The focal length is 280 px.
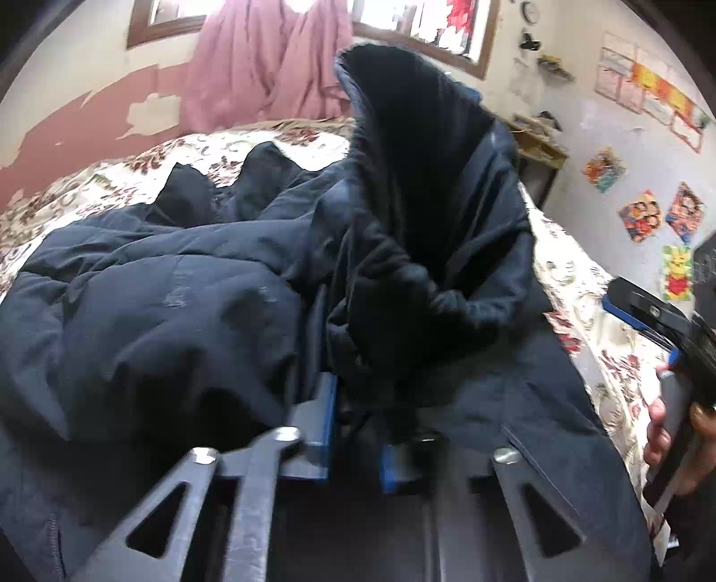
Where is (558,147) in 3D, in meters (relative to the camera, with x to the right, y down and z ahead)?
(1.508, -1.185, 1.328)

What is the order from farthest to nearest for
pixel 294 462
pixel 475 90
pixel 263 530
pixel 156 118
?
pixel 475 90
pixel 156 118
pixel 294 462
pixel 263 530

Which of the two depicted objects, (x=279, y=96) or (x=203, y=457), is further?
(x=279, y=96)

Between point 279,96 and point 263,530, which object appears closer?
point 263,530

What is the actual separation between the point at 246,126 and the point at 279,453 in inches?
43.81

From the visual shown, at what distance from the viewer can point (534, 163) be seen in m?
1.613

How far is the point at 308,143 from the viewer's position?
706mm

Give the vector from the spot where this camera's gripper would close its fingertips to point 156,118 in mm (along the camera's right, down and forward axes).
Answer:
(-780, -787, 544)

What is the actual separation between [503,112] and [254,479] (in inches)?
86.51

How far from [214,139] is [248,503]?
0.908 meters

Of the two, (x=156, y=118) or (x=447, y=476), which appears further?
(x=156, y=118)

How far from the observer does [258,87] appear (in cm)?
75.7

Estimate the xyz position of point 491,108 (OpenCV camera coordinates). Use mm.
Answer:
(912, -1329, 1287)

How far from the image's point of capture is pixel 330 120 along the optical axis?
2.914 feet

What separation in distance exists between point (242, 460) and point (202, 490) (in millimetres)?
16

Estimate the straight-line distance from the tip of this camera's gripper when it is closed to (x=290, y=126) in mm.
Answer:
983

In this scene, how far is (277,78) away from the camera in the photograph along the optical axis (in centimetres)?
75.4

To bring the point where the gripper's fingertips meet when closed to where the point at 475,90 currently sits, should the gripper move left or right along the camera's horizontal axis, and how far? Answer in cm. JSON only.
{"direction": "right", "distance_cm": 60.4}

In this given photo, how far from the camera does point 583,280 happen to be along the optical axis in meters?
0.488

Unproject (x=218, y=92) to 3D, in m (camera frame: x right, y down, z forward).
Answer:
(-0.519, -0.826, 0.711)

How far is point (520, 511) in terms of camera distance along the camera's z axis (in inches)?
1.53

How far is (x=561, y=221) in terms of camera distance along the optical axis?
171.5cm

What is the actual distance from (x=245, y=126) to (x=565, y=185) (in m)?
2.251

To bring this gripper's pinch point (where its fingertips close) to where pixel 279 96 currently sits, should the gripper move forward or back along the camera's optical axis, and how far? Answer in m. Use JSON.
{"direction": "forward", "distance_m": 0.691}

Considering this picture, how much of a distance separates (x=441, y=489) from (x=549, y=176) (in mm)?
2541

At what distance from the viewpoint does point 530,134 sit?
1.202 metres

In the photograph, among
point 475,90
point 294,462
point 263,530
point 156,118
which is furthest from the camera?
point 475,90
